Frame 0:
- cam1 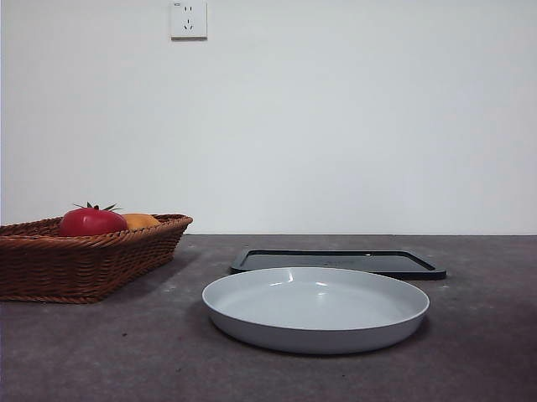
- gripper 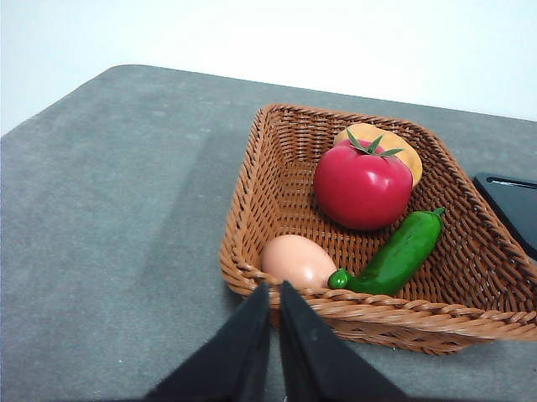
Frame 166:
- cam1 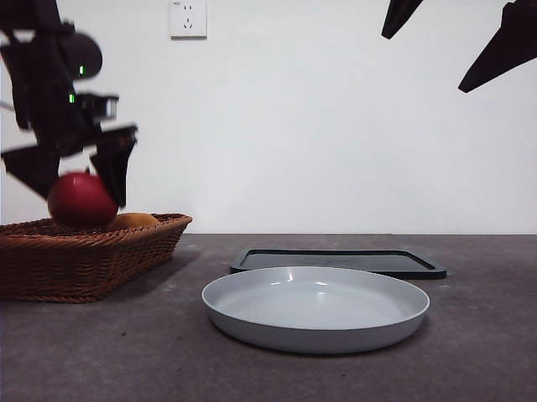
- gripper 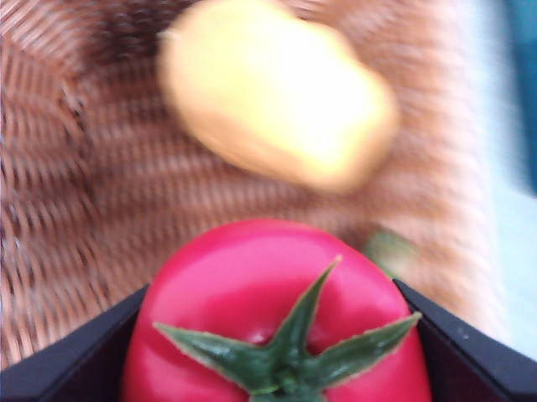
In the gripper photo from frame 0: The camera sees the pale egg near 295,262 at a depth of 242mm.
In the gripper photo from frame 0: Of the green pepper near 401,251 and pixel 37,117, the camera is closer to the green pepper near 401,251.
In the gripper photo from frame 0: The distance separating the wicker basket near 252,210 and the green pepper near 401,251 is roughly 113mm.
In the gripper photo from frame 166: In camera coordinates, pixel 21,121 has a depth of 154mm.
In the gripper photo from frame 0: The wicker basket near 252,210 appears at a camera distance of 261mm.
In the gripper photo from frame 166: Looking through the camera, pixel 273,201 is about 193mm away.
